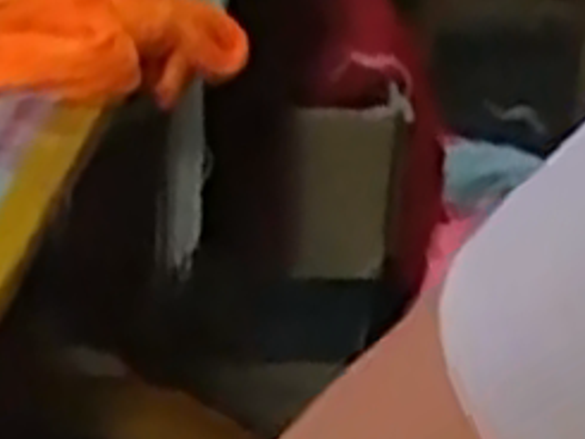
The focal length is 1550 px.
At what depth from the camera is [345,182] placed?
1.296m

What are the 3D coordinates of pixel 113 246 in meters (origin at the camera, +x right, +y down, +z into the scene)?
(-0.109, 0.017, 0.946)

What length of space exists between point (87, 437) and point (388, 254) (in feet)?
1.691

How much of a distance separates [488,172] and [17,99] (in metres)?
0.839

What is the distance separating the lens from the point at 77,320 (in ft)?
3.162

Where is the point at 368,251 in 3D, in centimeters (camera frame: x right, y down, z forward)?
(6.4, 2.7, 134.0)

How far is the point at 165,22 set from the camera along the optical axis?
815 mm

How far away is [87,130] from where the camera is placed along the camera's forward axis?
0.766m

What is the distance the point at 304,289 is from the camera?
51.48 inches

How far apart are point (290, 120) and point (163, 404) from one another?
1.114ft

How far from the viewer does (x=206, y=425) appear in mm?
944

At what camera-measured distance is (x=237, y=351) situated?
1.292 metres

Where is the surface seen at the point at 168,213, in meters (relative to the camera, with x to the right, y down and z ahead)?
(-0.079, -0.004, 0.989)

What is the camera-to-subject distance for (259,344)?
1.303 metres

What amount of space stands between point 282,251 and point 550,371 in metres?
0.971

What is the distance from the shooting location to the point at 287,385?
1.350m
